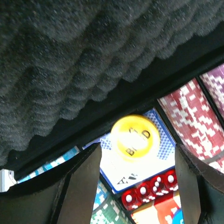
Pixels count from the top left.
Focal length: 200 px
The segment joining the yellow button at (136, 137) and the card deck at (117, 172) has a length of 5.1 cm.
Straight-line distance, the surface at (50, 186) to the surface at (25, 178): 17.9 cm.
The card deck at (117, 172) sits 22.1 cm from the camera.
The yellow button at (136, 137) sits 19.7 cm from the camera.
